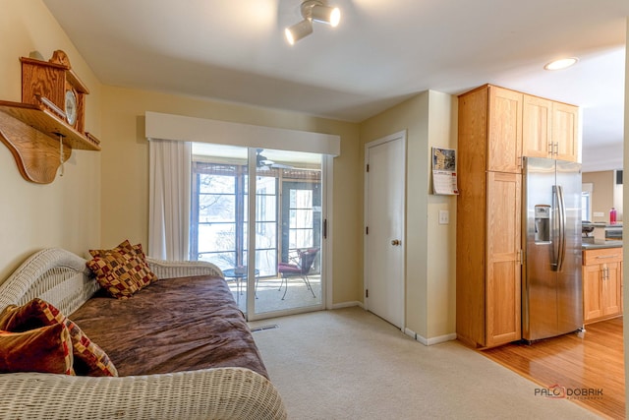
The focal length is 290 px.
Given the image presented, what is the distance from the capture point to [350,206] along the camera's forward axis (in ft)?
12.3

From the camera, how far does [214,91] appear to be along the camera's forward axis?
2787 millimetres

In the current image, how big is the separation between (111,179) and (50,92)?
1328mm

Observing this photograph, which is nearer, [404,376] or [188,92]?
[404,376]

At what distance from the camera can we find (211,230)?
3.09 m

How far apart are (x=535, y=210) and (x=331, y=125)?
7.64 feet

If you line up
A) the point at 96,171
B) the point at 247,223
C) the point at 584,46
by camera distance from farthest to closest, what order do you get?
the point at 247,223, the point at 96,171, the point at 584,46

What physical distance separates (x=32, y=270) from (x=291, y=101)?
2.45 metres

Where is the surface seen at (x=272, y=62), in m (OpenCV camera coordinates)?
(-0.32, -1.14, 2.24)

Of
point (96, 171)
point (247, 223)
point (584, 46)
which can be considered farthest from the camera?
point (247, 223)

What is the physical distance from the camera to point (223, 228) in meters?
3.14

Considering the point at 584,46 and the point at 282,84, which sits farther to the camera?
the point at 282,84

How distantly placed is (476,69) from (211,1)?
6.45 feet

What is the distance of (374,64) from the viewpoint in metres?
2.24

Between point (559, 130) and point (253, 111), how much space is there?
316cm

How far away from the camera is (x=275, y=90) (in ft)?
9.08

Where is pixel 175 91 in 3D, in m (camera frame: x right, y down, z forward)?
(-1.35, -1.14, 2.80)

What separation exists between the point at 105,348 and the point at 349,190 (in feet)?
9.67

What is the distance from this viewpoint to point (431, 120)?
2701mm

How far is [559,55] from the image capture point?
6.70ft

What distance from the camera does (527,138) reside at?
2.71 metres

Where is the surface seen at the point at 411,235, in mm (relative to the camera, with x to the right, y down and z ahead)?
(969, 256, 2891)

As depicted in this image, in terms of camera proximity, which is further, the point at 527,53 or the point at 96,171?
the point at 96,171
